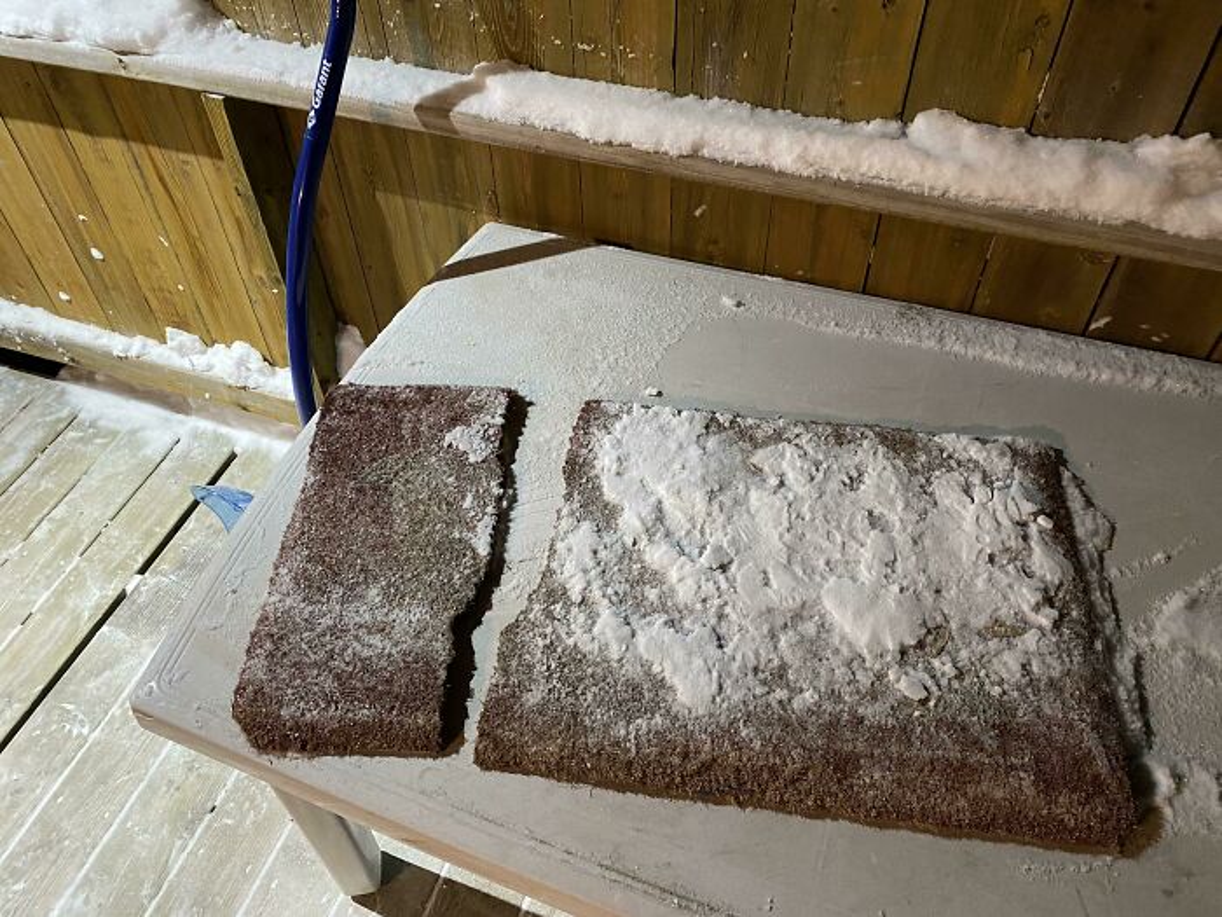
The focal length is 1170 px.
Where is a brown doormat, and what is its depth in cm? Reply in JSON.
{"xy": [816, 627], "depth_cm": 100.3}
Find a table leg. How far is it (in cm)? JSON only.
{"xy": [339, 846], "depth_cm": 123.9}
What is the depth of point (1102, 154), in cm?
109.1
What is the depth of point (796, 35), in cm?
112.9
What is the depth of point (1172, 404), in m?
1.19
